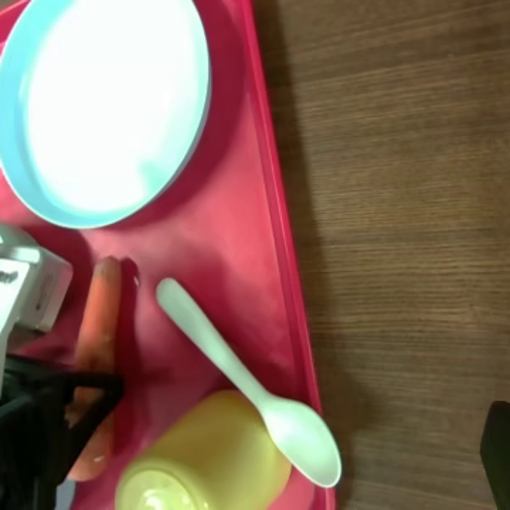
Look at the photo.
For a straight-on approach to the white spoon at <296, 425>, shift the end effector 1 inch to the right and 5 inches down.
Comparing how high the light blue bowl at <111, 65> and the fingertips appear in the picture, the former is higher.
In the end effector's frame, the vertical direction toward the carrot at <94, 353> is down.
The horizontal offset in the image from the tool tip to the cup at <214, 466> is 1 inch to the left.
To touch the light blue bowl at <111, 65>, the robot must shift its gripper 4 inches to the left, 2 inches up and 11 inches forward.
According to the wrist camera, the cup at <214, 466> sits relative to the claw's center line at 4 inches down.
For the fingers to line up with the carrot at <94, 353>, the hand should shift 4 inches to the left.
